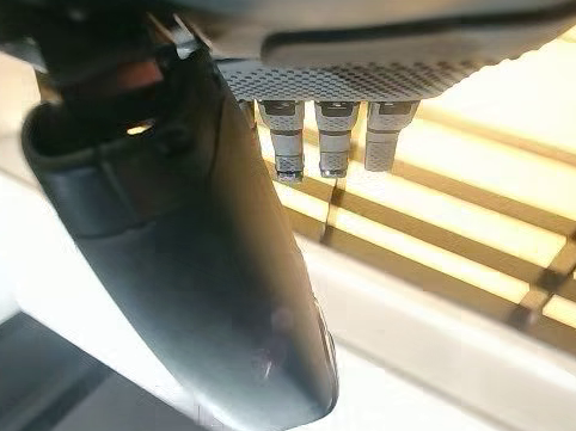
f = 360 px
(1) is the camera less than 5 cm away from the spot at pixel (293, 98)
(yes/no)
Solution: no
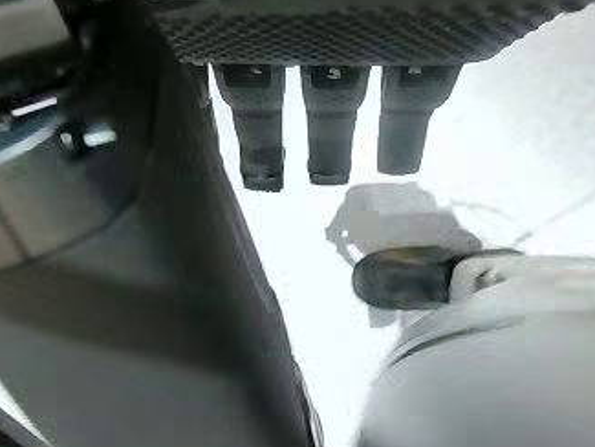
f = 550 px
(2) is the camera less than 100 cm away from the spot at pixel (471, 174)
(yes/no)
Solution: yes
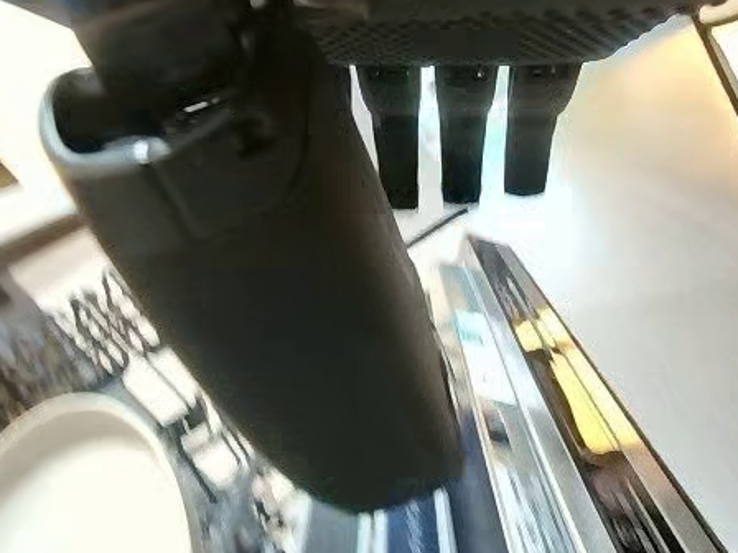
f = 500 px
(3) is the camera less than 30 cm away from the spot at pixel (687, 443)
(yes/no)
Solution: yes
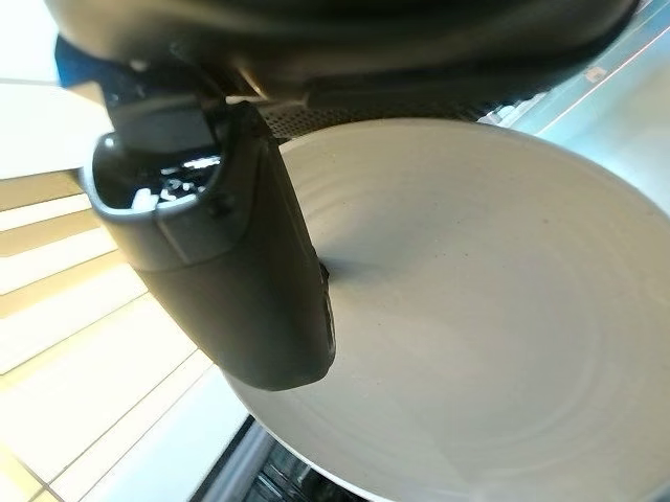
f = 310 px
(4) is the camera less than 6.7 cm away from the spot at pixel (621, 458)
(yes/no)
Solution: no
